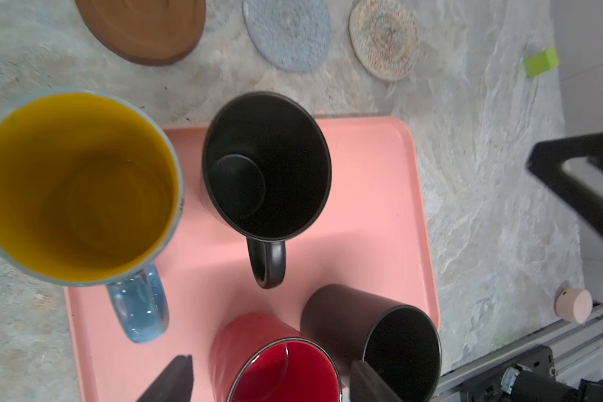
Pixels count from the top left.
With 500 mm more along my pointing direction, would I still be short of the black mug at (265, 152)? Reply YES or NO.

NO

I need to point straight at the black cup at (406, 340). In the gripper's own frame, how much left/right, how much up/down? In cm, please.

right: 13.0 cm, then down: 12.7 cm

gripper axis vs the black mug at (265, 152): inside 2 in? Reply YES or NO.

YES

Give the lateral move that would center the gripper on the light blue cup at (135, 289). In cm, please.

left: 6.8 cm

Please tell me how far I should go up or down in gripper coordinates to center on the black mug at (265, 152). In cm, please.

up: 2.1 cm

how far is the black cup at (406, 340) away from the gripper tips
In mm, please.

approximately 216 mm

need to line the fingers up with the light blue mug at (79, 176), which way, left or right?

left

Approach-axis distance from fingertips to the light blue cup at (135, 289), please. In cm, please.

approximately 4.9 cm

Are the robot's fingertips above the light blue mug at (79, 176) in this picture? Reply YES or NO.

NO

